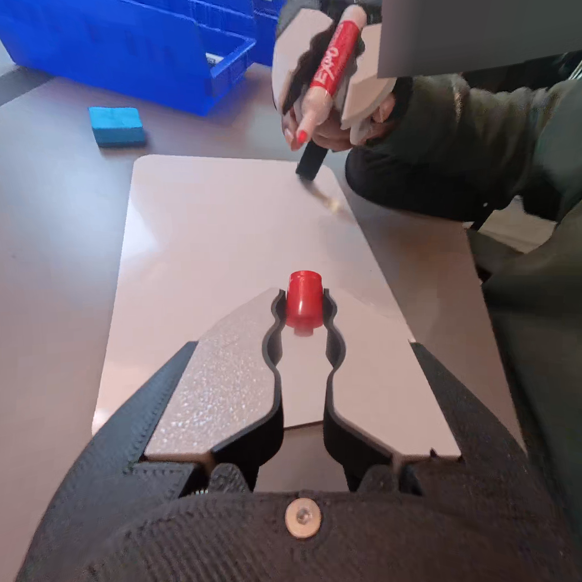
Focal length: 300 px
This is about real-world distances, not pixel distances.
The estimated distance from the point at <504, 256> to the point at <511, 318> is 0.248 m.
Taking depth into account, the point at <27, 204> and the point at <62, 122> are 0.157 m apart.
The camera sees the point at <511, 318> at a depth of 0.262 m.
